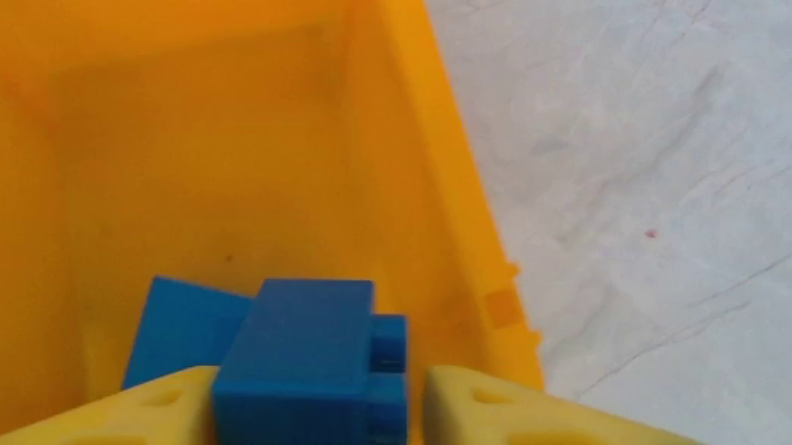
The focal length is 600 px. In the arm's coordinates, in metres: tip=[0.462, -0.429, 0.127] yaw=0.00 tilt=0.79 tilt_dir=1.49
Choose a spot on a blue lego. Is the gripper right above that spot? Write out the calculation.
Blue lego: pixel (299, 401)
Where the gripper would land: (323, 399)
Offset right in the image ≈ -0.005 m
Offset up in the image ≈ 0.000 m
Image right, in the arm's axes = (cos(yaw), sin(yaw)) = (cos(0.00), sin(0.00)) = (1.000, 0.000)
Image up, in the arm's axes = (-sin(yaw), cos(yaw)) = (0.000, 1.000)
Move = offset right × image right + offset up × image up = -0.005 × (1.000, 0.000) + 0.000 × (0.000, 1.000) = (-0.005, 0.000) m
Target = tip + move = (0.462, -0.429) + (-0.005, 0.000) = (0.457, -0.429) m
Length of the move = √((-0.005)² + 0.000²) = 0.005 m
Lined up (within 0.02 m)? 0.005 < 0.02, so yes
